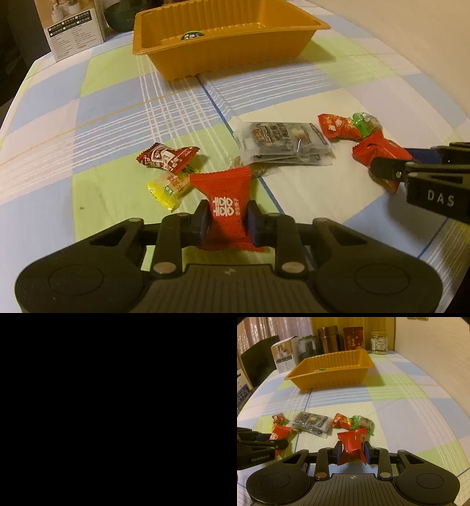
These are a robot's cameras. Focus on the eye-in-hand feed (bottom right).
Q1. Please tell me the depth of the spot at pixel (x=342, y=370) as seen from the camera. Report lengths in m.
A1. About 0.265 m.

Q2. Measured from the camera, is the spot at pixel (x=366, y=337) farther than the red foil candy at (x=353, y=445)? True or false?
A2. True.

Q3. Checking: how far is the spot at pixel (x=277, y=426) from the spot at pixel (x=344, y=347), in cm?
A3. About 55.7 cm.

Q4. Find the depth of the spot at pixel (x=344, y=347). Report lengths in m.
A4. About 0.534 m.

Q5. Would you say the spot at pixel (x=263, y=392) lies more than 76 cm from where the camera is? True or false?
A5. False.

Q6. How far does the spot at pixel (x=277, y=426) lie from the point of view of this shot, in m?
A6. About 0.192 m.

